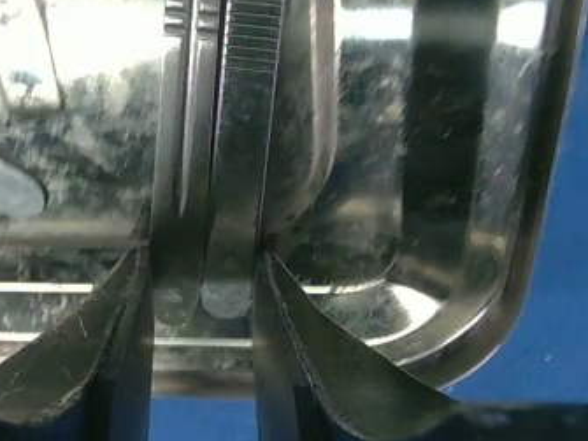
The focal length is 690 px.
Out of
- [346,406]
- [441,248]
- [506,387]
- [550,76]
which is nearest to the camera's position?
[346,406]

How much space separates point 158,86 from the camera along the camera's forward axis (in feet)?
0.402

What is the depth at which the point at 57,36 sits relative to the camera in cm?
11.7

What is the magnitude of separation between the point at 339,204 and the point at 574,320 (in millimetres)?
58

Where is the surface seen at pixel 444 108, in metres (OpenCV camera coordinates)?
(0.026, -0.020, 0.124)

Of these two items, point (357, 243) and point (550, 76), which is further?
point (357, 243)

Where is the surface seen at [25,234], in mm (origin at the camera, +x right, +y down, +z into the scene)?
(-58, 3, 145)

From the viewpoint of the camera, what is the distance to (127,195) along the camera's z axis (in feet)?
0.451

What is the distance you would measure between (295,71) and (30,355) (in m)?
0.065

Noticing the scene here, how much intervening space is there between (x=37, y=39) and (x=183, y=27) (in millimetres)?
27

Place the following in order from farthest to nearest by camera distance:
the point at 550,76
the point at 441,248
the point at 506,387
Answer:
the point at 506,387 > the point at 441,248 > the point at 550,76

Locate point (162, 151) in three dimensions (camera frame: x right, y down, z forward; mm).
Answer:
(-25, -13, 130)

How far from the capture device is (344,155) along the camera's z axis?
0.131 metres

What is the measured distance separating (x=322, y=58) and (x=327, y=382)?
0.060 meters

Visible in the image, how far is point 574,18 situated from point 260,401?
8.3 centimetres

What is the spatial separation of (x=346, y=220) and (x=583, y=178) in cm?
4.4

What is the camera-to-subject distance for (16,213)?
0.141 m

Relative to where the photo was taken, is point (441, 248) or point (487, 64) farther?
point (441, 248)

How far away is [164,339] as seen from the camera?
159 millimetres

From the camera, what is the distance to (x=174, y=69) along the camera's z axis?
12.0 cm

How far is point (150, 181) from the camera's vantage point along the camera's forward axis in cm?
13.5

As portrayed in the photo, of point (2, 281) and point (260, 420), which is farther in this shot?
point (2, 281)

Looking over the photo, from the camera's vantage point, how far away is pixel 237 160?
13.1cm
